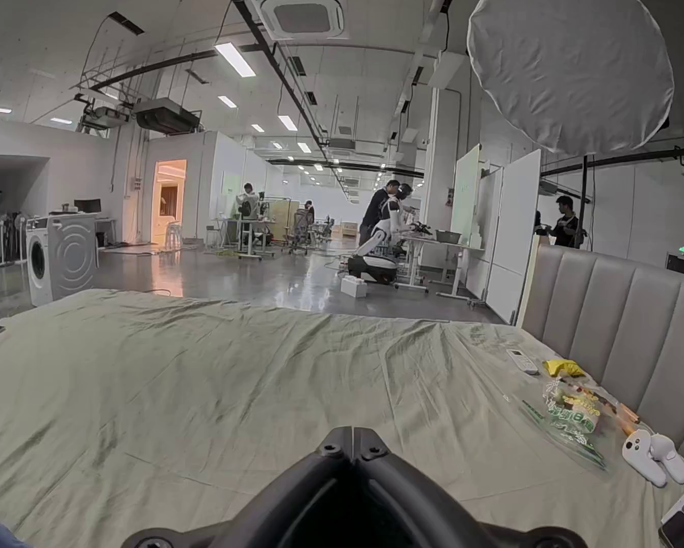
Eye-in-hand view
What's the z-distance of pixel (452, 461) from the camera, in m? Format: JSON

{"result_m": 0.35}

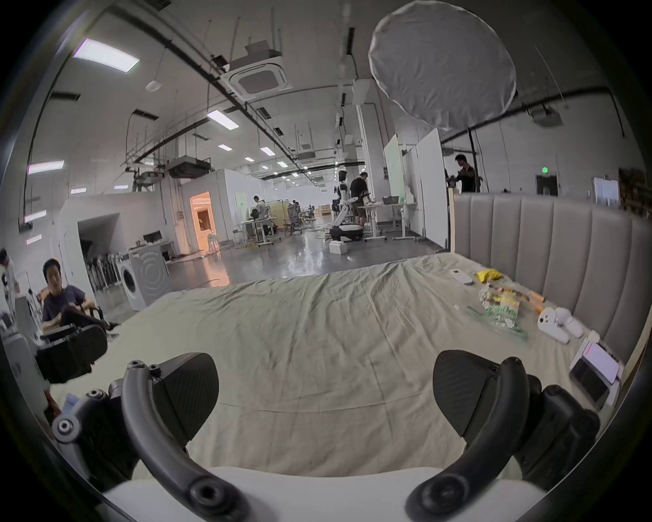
What's the z-distance of pixel (358, 280) from the camera, in m? Format: JSON

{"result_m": 0.87}

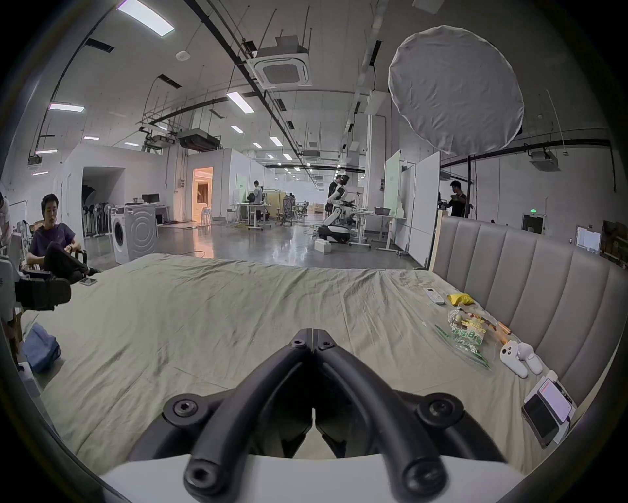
What's the z-distance of pixel (287, 244) from the camera, in m? Format: JSON

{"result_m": 3.82}

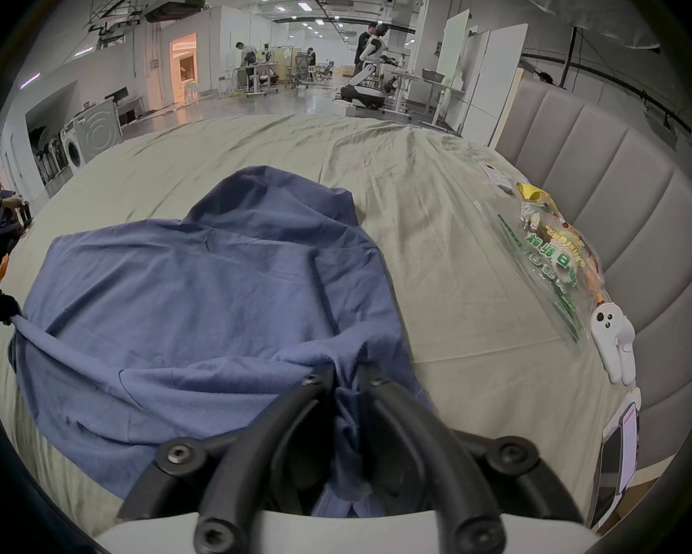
What's the z-distance of pixel (369, 172) from the camera, in m? Format: JSON

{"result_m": 0.35}

